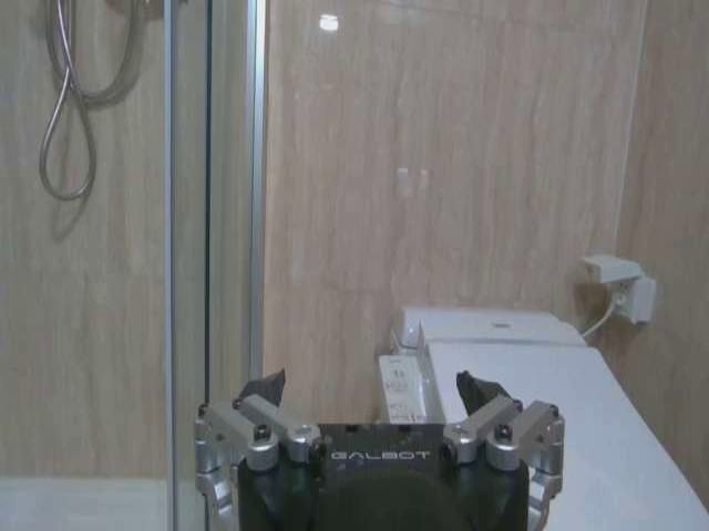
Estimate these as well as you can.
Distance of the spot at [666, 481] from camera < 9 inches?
no

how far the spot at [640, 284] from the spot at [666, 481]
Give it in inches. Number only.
21.7

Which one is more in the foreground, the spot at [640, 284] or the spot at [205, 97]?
spot at [205, 97]

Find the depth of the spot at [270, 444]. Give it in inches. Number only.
4.4

